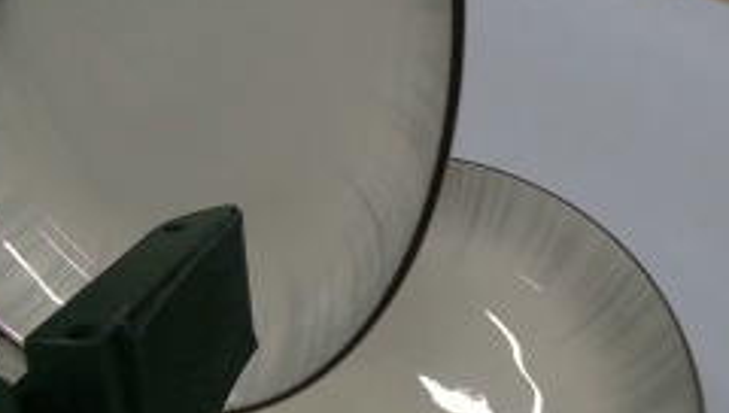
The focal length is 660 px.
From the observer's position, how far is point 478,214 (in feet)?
0.71

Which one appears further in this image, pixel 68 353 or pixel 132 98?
pixel 132 98

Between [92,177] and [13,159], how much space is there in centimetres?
2.4

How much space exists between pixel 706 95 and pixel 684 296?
0.14 metres

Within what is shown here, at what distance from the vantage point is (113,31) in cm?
18.0

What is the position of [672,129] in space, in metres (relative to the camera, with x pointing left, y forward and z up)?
(-0.145, 0.296, 0.037)

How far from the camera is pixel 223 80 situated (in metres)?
0.17

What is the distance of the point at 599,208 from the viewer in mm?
260

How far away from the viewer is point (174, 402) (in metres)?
0.08

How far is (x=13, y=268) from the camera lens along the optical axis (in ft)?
0.64

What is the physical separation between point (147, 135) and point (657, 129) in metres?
0.23

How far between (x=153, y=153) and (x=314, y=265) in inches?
2.39

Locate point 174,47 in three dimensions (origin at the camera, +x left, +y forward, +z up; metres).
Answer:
(0.046, 0.172, 0.039)

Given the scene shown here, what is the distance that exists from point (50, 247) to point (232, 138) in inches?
2.67

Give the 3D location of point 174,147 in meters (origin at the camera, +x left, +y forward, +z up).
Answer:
(0.048, 0.179, 0.015)

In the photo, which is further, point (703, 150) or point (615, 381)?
point (703, 150)

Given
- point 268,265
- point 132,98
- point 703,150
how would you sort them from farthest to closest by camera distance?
1. point 703,150
2. point 132,98
3. point 268,265

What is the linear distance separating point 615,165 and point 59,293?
0.708ft

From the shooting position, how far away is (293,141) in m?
0.16

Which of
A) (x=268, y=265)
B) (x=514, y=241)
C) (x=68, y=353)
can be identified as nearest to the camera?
(x=68, y=353)

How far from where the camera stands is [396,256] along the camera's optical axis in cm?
12.7

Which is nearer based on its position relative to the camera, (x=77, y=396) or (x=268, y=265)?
(x=77, y=396)

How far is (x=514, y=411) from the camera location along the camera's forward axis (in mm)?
181
